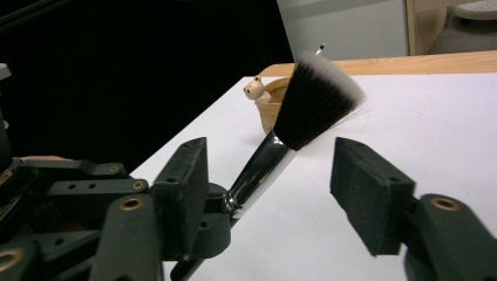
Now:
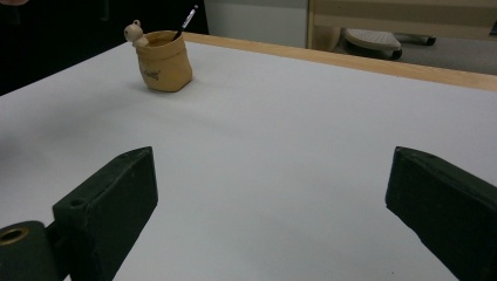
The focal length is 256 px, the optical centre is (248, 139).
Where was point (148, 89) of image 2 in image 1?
hidden
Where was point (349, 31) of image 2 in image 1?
[461, 6]
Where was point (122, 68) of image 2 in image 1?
[235, 120]
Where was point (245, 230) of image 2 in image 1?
out of view
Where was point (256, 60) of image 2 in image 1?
[392, 85]
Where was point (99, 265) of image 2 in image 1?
on the gripper
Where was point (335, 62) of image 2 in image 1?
out of view
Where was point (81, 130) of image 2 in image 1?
hidden
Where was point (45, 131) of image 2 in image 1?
hidden
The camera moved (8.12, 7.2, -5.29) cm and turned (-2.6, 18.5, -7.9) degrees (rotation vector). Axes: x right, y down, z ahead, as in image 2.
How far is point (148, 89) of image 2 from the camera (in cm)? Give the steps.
In image 1: hidden, so can't triangulate
Depth ~ 43.5 cm
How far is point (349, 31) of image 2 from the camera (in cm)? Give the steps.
In image 1: (461, 6)
Lens distortion: small
Without the rotation = (461, 6) rotated by (2.6, -18.5, 7.9) degrees = (364, 38)
Parallax in x = 364 - 349 = 15 px
Pixels from centre = 364 - 248 = 116 px
Depth = (focal length * move right - pixels from centre * move ahead) / parallax = (256 * 8.12 - 116 * (-5.29)) / 15 = (2078.72 - (-613.64)) / 15 = 2692.36 / 15 = 179.5 cm
